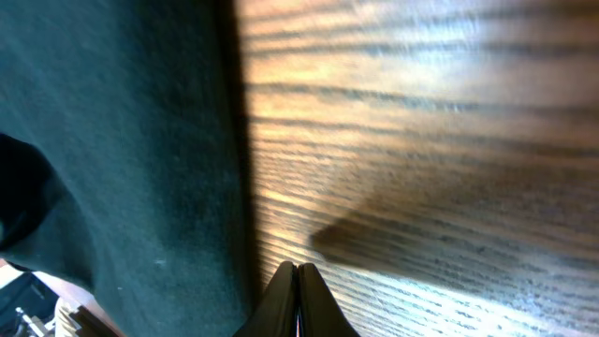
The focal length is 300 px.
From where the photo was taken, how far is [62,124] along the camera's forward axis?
0.124 m

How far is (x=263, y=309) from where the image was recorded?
0.063 m

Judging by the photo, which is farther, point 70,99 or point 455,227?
point 70,99

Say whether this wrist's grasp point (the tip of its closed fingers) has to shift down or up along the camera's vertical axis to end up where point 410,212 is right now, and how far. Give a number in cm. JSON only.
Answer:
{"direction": "up", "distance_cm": 2.3}

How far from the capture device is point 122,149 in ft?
0.344

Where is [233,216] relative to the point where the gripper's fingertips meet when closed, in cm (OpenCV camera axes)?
(-2.3, -1.7, 1.4)

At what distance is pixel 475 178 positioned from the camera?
6.4 centimetres

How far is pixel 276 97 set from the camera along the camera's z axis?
0.270 ft

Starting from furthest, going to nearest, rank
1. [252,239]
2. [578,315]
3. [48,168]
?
[48,168]
[252,239]
[578,315]

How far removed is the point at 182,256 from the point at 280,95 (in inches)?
3.02

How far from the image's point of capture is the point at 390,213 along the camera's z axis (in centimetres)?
7.9

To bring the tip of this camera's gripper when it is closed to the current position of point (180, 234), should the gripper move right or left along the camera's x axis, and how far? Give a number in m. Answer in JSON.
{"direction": "left", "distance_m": 0.043}

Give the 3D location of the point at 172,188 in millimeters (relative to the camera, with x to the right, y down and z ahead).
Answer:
(-42, 7, 103)

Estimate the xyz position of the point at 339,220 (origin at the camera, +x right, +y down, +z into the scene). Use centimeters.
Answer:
(1.3, 1.6, 9.0)

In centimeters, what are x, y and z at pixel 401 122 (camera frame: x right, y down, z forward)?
(2.3, -1.0, 6.7)

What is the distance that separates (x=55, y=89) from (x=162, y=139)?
5.8 cm

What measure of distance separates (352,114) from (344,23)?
0.78 inches

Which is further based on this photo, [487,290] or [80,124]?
[80,124]

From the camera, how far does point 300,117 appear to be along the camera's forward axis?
81 mm

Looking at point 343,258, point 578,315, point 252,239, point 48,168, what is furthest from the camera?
point 48,168

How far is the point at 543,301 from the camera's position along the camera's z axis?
6.8cm

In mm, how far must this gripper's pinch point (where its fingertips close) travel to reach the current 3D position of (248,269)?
38

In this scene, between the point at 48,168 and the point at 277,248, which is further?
the point at 48,168

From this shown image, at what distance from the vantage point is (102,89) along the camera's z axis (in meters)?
0.097

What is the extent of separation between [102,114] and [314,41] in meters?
0.079

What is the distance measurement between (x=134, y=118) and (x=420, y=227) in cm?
8.9
